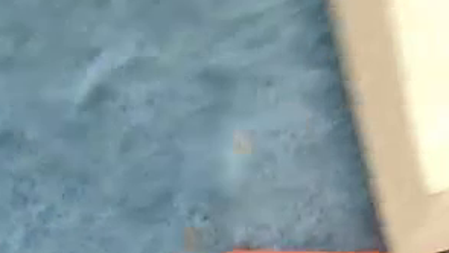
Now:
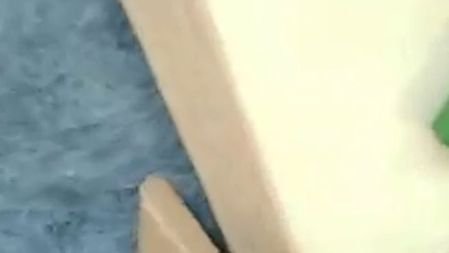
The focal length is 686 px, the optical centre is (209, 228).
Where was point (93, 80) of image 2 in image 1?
out of view
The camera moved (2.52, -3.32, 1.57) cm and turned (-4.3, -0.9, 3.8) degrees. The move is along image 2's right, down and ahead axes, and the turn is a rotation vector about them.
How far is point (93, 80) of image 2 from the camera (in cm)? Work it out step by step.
In image 1: out of view, so can't triangulate
Depth by eye: about 10.5 cm
